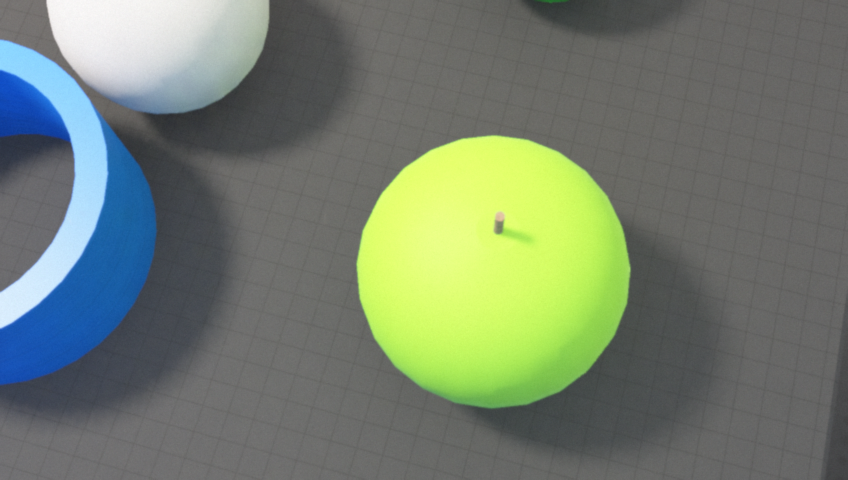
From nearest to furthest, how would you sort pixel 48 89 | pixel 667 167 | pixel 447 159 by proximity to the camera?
pixel 447 159 < pixel 48 89 < pixel 667 167

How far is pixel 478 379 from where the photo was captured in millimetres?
249

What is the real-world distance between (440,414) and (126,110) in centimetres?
14.7

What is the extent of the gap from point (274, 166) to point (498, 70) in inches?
3.23

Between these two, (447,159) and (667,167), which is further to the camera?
(667,167)

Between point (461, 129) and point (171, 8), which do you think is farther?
point (461, 129)

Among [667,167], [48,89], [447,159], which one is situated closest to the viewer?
[447,159]

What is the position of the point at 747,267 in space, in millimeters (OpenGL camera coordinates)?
(102, -9, -308)

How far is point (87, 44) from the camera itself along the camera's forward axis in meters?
0.281

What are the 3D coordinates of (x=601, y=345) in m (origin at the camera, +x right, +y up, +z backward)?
(0.047, -0.028, -0.258)

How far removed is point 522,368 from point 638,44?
142 millimetres

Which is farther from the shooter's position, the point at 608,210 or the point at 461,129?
the point at 461,129

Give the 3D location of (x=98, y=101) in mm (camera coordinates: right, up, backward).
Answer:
(-110, 47, -333)

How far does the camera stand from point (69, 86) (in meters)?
0.281

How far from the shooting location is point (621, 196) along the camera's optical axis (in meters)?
0.317

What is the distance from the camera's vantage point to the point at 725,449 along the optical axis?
291mm

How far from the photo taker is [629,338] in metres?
0.302

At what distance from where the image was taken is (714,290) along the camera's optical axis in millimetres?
306

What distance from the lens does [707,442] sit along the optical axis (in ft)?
0.956

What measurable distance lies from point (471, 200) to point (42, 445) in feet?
0.506

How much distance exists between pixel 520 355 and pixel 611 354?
0.219ft

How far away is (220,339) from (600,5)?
0.561ft

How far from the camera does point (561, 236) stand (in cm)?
24.3
